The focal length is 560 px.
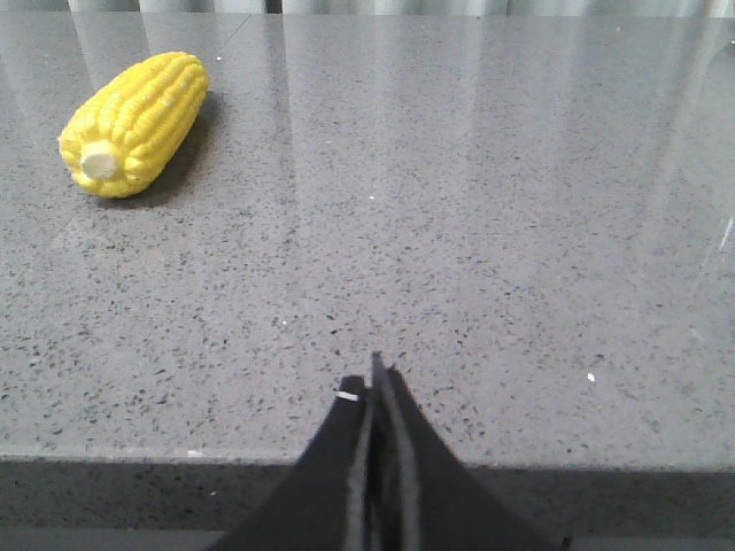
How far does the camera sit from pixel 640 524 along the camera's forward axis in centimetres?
17.4

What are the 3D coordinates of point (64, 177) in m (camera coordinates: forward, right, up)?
(0.318, -0.167, 0.047)

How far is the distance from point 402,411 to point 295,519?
0.105ft

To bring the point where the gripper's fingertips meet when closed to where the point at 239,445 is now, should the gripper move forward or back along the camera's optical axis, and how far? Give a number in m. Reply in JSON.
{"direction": "forward", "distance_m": 0.054}

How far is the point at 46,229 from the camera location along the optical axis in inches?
10.73

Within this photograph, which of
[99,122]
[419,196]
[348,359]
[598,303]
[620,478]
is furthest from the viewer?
[419,196]

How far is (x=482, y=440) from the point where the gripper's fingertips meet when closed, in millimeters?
69

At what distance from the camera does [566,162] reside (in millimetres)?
339

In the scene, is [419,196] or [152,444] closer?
[152,444]

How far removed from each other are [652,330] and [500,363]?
6.4 centimetres

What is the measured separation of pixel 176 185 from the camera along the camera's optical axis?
31.1cm

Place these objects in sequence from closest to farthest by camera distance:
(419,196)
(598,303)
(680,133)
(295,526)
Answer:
(295,526)
(598,303)
(419,196)
(680,133)

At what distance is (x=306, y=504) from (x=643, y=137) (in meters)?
0.373

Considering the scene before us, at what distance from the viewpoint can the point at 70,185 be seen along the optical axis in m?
0.310

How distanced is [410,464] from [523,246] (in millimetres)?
199

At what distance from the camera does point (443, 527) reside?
0.064m

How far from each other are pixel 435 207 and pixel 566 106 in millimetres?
192

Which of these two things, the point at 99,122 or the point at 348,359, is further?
the point at 99,122

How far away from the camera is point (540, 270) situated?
0.809 ft

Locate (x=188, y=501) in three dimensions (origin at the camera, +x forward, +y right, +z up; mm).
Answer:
(172, -53, -72)

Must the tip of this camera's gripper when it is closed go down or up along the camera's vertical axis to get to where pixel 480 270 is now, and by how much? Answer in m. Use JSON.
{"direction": "up", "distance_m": 0.028}

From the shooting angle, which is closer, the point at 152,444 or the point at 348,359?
the point at 152,444

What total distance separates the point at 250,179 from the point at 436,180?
0.104 m

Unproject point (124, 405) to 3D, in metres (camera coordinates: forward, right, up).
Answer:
(0.183, -0.077, -0.046)

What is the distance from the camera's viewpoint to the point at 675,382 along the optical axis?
193 millimetres

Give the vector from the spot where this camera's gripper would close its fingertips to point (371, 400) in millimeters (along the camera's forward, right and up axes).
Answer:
(-17, -2, 8)

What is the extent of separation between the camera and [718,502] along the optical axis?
170 millimetres
